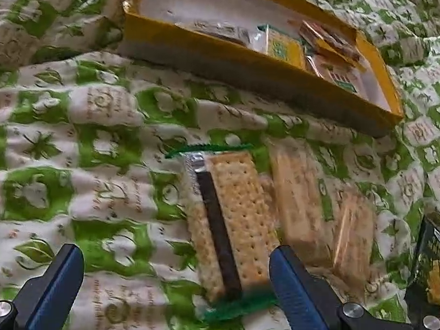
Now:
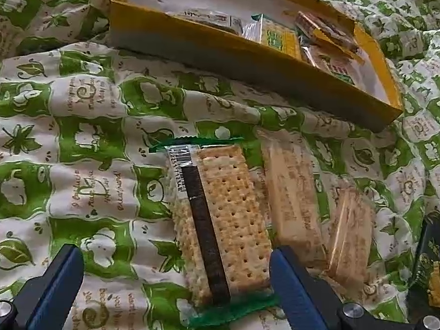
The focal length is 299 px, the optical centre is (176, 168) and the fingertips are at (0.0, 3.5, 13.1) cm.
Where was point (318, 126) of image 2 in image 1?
[322, 133]
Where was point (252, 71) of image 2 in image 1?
[259, 80]
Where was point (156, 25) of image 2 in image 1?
[167, 36]
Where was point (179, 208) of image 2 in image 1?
[194, 210]
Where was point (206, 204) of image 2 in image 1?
[220, 207]
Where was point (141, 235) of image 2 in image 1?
[158, 236]
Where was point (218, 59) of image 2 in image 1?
[226, 69]
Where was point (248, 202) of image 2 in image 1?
[258, 205]
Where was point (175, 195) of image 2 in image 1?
[190, 198]
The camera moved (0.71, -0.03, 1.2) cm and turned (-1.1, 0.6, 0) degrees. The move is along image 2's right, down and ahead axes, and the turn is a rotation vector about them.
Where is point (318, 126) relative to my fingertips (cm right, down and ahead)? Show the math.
In image 1: (322, 133)
Lens distortion: too large to triangulate
Estimated depth ≈ 22.0 cm
Right of the camera ≈ 11.4 cm
Down from the camera ≈ -3.4 cm
From the fingertips = (right, down, depth) − fingertips = (11.4, -3.4, 22.0) − (0.0, 3.5, 13.1) = (11.4, -6.9, 8.9) cm
Between the fingers? no
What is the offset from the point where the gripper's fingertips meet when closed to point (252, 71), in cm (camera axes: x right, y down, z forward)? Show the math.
In image 1: (259, 80)
Lens distortion: small
With the camera's turn undone = (259, 80) rotated by (1.1, -0.6, 0) degrees = (256, 74)
Shift in x = 256 − 252 = 4 px, too small to triangulate
Estimated depth ≈ 23.3 cm
Right of the camera ≈ 6.3 cm
Down from the camera ≈ -8.0 cm
From the fingertips = (right, down, depth) − fingertips = (6.3, -8.0, 23.3) − (0.0, 3.5, 13.1) = (6.3, -11.5, 10.2) cm
Between the fingers? no
